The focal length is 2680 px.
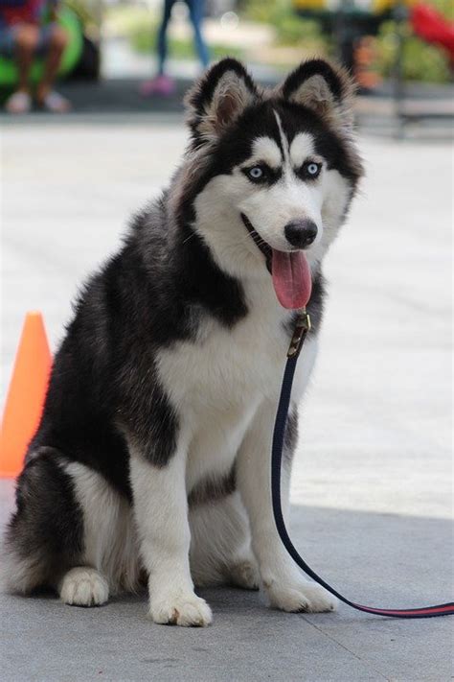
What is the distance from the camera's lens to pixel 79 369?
8809 mm

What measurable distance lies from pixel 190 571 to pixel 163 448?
92 centimetres

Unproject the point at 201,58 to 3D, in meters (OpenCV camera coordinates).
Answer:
(-0.34, -3.78, 35.82)

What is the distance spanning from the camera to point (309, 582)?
29.2 ft

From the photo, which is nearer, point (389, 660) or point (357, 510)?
point (389, 660)

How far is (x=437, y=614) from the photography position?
8617 mm

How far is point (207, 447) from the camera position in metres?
8.43

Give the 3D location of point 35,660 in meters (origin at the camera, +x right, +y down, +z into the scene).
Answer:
(-0.55, 0.92, 7.73)

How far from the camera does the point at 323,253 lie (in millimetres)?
8411

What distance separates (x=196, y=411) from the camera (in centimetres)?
825

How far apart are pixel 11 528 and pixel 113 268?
93cm

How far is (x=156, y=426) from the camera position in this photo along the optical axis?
8.23 metres

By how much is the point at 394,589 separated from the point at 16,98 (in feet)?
93.0

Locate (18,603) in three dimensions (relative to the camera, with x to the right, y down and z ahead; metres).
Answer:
(-0.68, 0.85, 8.68)

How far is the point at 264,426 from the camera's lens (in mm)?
8632

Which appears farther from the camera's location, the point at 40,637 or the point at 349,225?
the point at 349,225

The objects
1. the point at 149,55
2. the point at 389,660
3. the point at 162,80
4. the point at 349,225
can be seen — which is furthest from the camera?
the point at 149,55

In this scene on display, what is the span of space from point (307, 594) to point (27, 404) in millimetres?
3240

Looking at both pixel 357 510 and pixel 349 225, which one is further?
pixel 349 225

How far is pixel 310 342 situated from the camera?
8.57 m

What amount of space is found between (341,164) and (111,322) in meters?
0.93

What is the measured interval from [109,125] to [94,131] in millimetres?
1612

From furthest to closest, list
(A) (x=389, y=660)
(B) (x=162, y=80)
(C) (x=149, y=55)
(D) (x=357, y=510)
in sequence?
(C) (x=149, y=55) → (B) (x=162, y=80) → (D) (x=357, y=510) → (A) (x=389, y=660)
